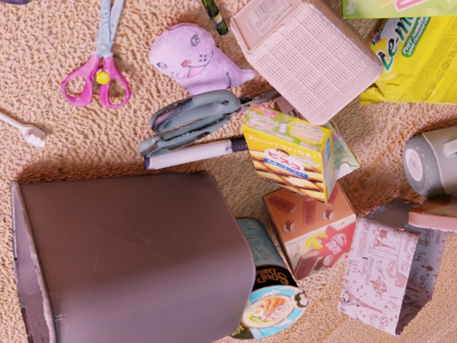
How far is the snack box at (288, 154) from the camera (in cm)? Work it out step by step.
Edge pixels: (244, 136), (334, 168)
Real size across the line of sight ≈ 10.3 cm
Size in the image = √((334 - 244)² + (168 - 136)²) = 96 px
Focal length ≈ 660 px
Distance from the camera = focal length × real size / size in the image = 660 × 10.3 / 96 = 70.8 cm
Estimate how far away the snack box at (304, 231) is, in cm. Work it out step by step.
Edge pixels: (280, 189), (315, 272)
Real size across the line of sight ≈ 11.5 cm
Size in the image = √((315 - 280)² + (272 - 189)²) = 90 px
Distance from the camera = focal length × real size / size in the image = 660 × 11.5 / 90 = 84.3 cm
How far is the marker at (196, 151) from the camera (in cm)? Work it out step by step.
Edge pixels: (144, 164), (246, 142)
Real size across the line of sight ≈ 11.6 cm
Size in the image = √((246 - 144)² + (164 - 142)²) = 104 px
Distance from the camera = focal length × real size / size in the image = 660 × 11.6 / 104 = 73.6 cm
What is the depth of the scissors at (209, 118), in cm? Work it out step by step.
Edge pixels: (138, 148), (277, 90)
Real size across the line of sight ≈ 15.1 cm
Size in the image = √((277 - 138)² + (148 - 90)²) = 151 px
Distance from the camera = focal length × real size / size in the image = 660 × 15.1 / 151 = 66.0 cm
